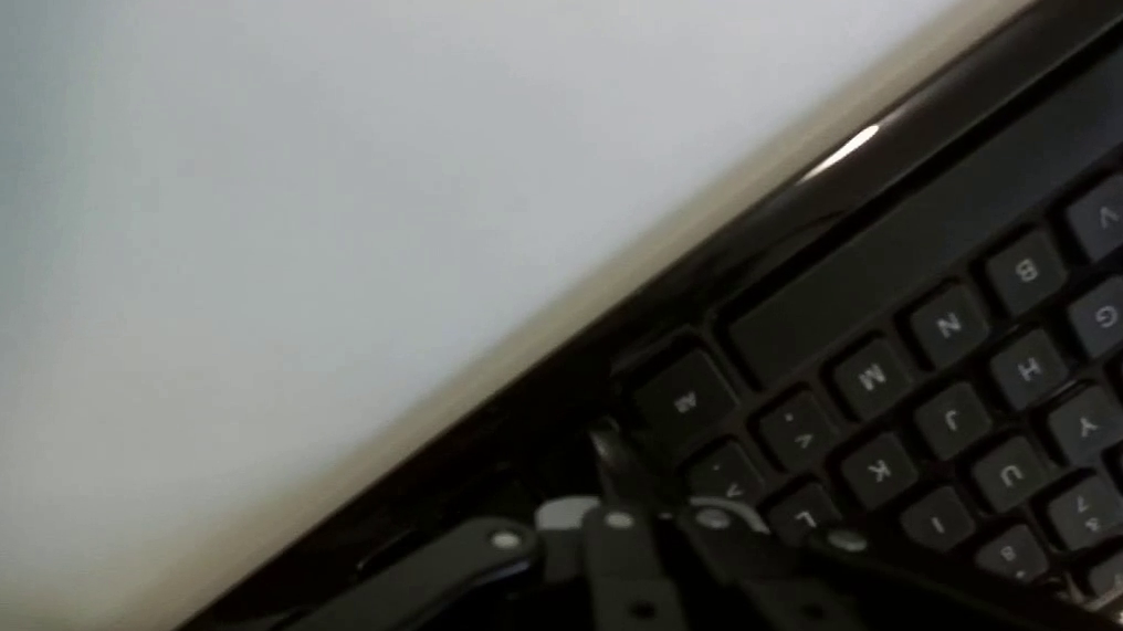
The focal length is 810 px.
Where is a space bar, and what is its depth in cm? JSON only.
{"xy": [947, 222], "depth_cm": 16.8}
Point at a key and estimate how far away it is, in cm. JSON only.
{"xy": [685, 399], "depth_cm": 17.4}
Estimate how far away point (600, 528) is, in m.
0.12
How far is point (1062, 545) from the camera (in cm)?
18.5
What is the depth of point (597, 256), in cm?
17.5
